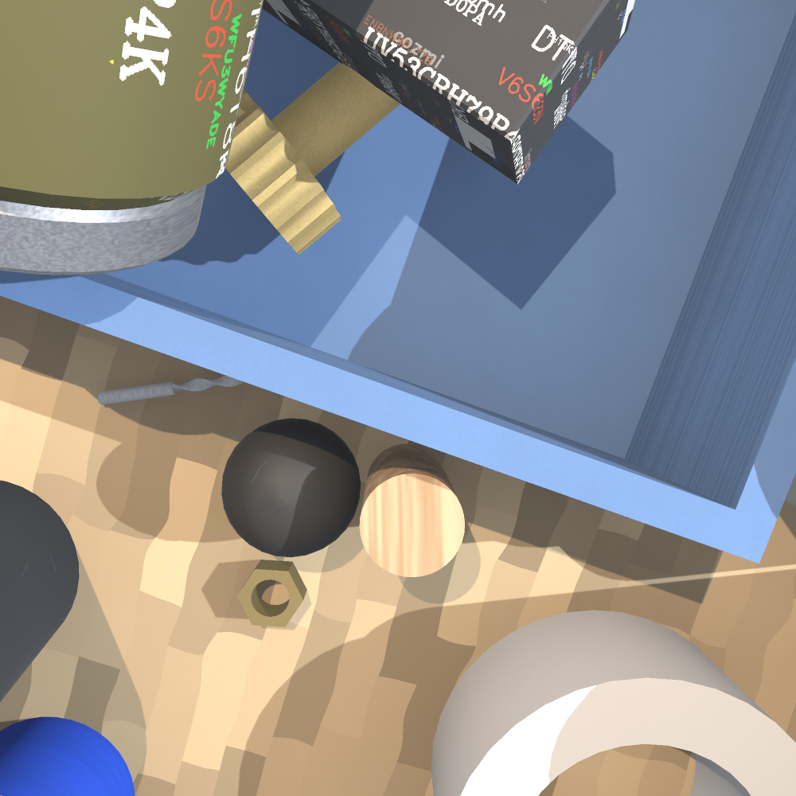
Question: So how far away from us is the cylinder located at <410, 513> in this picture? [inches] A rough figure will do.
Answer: 7 inches

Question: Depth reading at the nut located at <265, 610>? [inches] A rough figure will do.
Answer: 9 inches

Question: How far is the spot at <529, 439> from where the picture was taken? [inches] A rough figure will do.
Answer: 6 inches

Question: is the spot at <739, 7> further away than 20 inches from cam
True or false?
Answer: false

